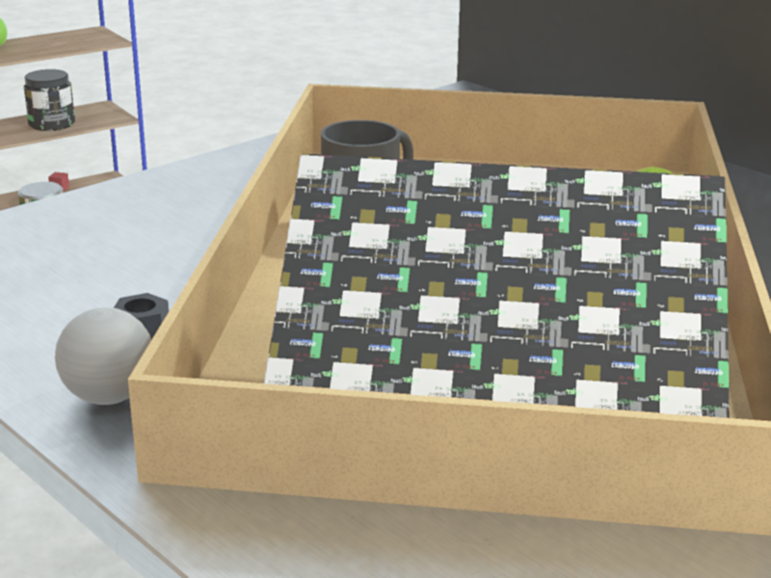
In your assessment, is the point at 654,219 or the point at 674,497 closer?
the point at 674,497

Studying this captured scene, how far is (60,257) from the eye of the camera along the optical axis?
42.01 inches

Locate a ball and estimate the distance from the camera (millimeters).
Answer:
(100, 354), 816 millimeters

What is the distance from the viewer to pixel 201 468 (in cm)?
76.4

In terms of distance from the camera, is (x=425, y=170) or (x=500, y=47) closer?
(x=425, y=170)

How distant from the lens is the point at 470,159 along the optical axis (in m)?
1.281

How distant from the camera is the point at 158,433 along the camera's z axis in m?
0.756

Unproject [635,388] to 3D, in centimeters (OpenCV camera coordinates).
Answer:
(15.4, 6.2, 76.1)

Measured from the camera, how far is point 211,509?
0.750m

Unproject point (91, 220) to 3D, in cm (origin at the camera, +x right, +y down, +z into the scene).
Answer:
(-27.2, -6.4, 114.0)

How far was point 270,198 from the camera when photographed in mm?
1088

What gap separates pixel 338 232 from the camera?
825 millimetres

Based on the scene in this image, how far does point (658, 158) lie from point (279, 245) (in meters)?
0.419

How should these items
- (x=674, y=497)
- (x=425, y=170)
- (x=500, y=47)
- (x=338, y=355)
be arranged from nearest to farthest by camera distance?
(x=674, y=497) < (x=338, y=355) < (x=425, y=170) < (x=500, y=47)

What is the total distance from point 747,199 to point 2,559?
44.15 inches

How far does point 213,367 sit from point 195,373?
27 mm

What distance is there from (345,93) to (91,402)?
0.534 m

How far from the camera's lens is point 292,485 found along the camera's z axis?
76.0 cm
